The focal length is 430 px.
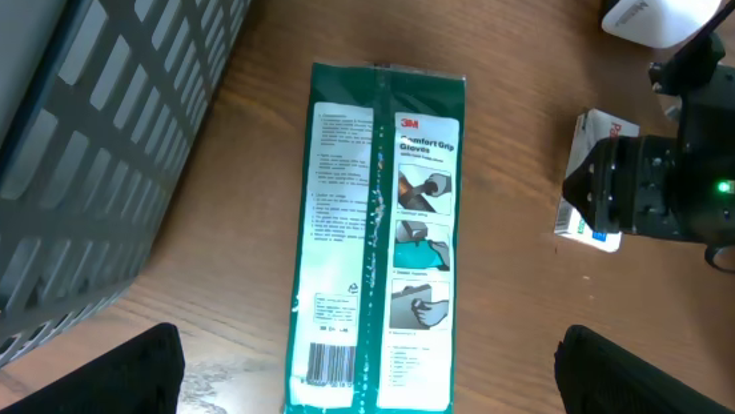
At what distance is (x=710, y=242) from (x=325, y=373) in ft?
0.907

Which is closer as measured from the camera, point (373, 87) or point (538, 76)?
point (373, 87)

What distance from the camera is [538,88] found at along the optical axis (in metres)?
0.416

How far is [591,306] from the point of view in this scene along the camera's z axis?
0.394 metres

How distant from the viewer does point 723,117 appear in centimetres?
27.3

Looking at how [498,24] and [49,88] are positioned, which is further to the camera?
[498,24]

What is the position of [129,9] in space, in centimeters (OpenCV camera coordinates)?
(-7.9, -6.6, 14.2)

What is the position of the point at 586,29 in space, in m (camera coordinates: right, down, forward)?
(0.225, -0.182, 0.436)

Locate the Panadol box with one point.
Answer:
(593, 136)

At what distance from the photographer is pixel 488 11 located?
41.9cm

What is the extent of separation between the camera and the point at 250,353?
1.110ft

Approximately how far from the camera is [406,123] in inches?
14.72

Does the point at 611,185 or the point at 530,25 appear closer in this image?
the point at 611,185

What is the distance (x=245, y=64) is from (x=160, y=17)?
0.207m

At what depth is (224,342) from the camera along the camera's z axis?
1.103 feet

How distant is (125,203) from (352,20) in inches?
10.57

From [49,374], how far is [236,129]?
0.744ft

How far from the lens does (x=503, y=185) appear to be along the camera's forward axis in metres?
0.395

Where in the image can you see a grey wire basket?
(45,129)
